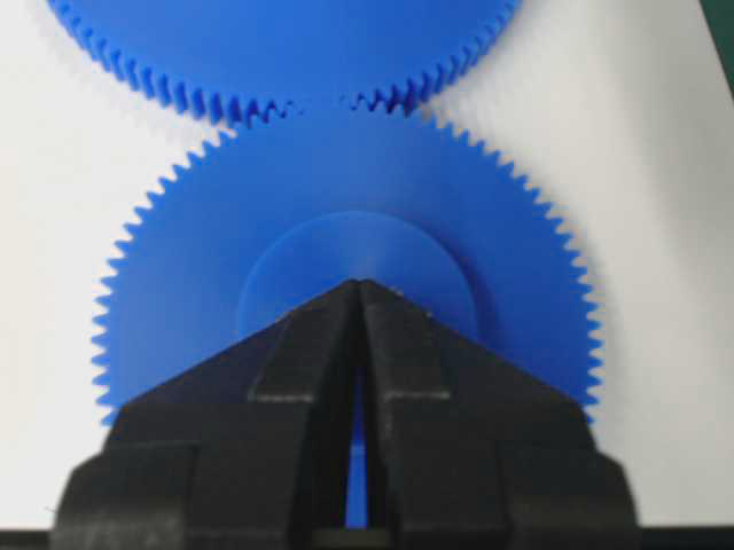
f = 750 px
Input: Can you tell if the spot at pixel (x=515, y=289) is more than 10 in away from the camera?
A: No
B: Yes
Output: A
Input: Depth-wise, which is further back, the spot at pixel (x=397, y=470) or the spot at pixel (x=350, y=115)?
A: the spot at pixel (x=350, y=115)
B: the spot at pixel (x=397, y=470)
Output: A
Input: Work out how far the spot at pixel (x=692, y=490) is from the camera's viewpoint.
A: 4 in
B: 8 in
Output: B
